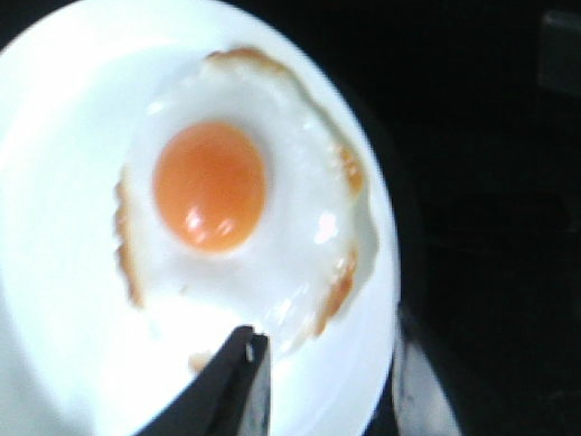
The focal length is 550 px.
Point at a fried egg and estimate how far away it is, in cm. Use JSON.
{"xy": [241, 211], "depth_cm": 17.8}
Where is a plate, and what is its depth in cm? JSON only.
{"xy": [55, 108], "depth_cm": 21.2}
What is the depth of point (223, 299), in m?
0.187
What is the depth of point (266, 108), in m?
0.174
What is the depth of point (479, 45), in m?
0.169
